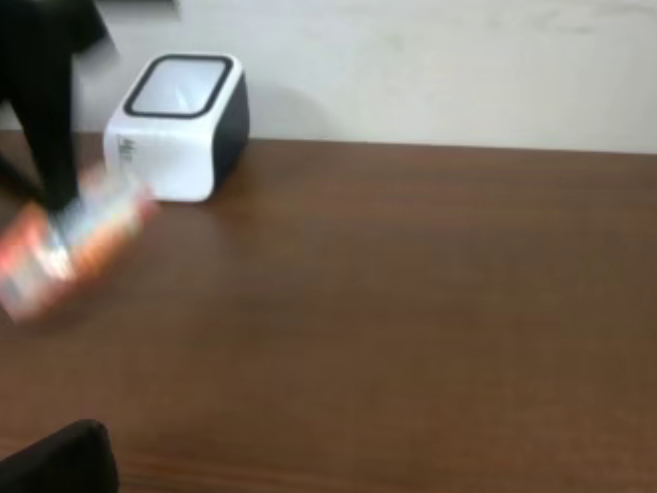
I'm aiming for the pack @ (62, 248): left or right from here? Left
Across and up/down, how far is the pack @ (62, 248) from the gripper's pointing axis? Left 0.163 m, then down 0.060 m
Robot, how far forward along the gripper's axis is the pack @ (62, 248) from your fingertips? 0.184 m
